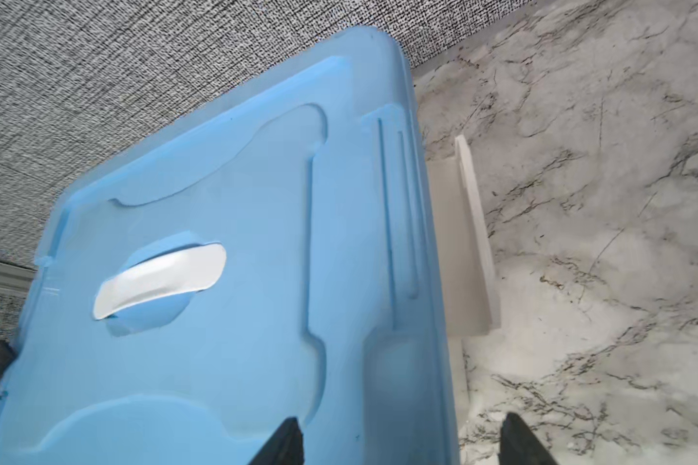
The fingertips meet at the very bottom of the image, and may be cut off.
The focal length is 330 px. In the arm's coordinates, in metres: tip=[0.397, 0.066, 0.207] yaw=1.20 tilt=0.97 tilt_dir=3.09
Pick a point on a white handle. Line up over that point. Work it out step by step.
White handle: pixel (185, 270)
Where the gripper would land: (403, 434)
Offset right in the picture ≈ -0.122 m
Offset up in the picture ≈ 0.072 m
Picture right, in the arm's axes = (cos(yaw), sin(yaw)) = (cos(1.20), sin(1.20)) = (0.362, 0.932)
Picture up, in the arm's axes = (-sin(yaw), cos(yaw)) = (-0.932, 0.362)
Move = offset right · picture right + offset up · picture up = -0.122 · (0.362, 0.932) + 0.072 · (-0.932, 0.362) = (-0.111, -0.088) m
Target = tip + move = (0.397, 0.066) + (-0.111, -0.088) = (0.286, -0.022) m
Length of the move = √((-0.111)² + (-0.088)²) = 0.142 m
Lined up before the move (within 0.02 m)? 0.142 ≥ 0.02, so no
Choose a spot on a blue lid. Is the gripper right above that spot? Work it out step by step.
Blue lid: pixel (143, 404)
Where the gripper would land: (403, 434)
Offset right in the picture ≈ -0.139 m
Offset up in the picture ≈ 0.010 m
Picture right, in the arm's axes = (cos(yaw), sin(yaw)) = (cos(1.20), sin(1.20)) = (0.362, 0.932)
Picture up, in the arm's axes = (-sin(yaw), cos(yaw)) = (-0.932, 0.362)
Move = offset right · picture right + offset up · picture up = -0.139 · (0.362, 0.932) + 0.010 · (-0.932, 0.362) = (-0.060, -0.126) m
Target = tip + move = (0.397, 0.066) + (-0.060, -0.126) = (0.337, -0.060) m
Length of the move = √((-0.060)² + (-0.126)²) = 0.140 m
Lined up (within 0.02 m)? 0.140 ≥ 0.02, so no
